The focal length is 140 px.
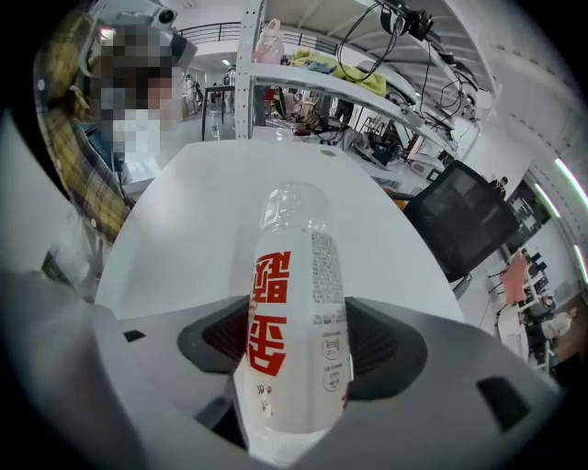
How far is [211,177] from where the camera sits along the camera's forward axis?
0.916ft

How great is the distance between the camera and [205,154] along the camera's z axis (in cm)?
34.3

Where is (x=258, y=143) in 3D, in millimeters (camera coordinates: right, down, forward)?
(-137, -305, 430)

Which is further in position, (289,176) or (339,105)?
(339,105)

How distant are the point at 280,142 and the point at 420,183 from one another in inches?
52.55

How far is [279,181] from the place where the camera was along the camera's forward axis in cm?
30.2

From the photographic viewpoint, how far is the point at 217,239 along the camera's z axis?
190 millimetres

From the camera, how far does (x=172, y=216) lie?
0.658 ft

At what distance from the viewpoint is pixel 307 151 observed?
438 mm

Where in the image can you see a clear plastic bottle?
(292, 321)

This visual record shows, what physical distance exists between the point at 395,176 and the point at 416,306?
1.033 m

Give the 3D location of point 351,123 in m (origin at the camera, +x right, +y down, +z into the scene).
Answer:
(1.457, -2.927, 3.085)

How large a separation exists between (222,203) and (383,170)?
1028 mm

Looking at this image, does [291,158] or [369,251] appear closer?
[369,251]

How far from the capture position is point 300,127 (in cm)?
75.3

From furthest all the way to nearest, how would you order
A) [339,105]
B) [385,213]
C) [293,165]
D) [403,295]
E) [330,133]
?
[339,105]
[330,133]
[293,165]
[385,213]
[403,295]

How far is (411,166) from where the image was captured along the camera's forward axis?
1.130 meters

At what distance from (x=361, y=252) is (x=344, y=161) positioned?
14.26 inches
